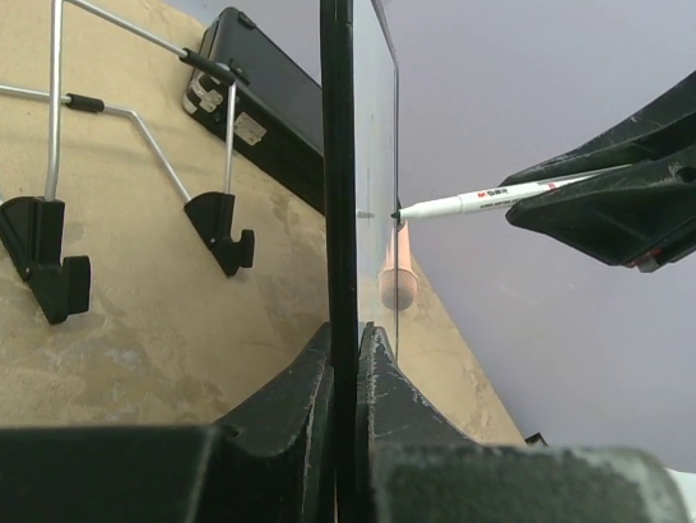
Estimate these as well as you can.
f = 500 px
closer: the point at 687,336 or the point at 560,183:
point at 560,183
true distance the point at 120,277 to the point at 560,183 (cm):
27.0
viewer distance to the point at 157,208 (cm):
39.2
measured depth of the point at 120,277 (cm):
32.7
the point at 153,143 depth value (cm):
42.9
